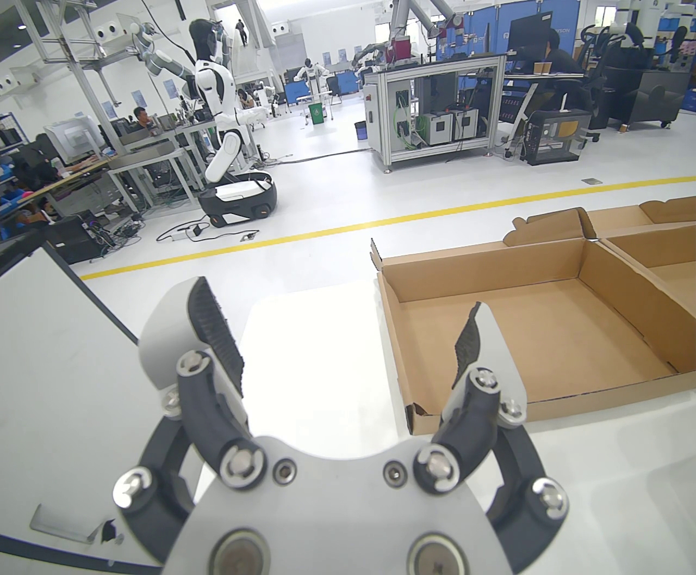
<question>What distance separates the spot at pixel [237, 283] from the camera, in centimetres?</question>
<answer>That's 178.5 cm.</answer>
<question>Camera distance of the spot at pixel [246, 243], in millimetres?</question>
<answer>Around 2188 mm.</answer>
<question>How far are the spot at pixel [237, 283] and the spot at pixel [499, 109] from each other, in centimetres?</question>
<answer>My estimate is 311.1 cm.</answer>
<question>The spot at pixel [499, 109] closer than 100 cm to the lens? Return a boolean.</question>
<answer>false</answer>
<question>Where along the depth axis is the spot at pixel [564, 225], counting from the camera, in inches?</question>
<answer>It's 16.1 in away.</answer>
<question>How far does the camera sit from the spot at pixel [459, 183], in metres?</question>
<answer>About 2.344 m from the camera.</answer>
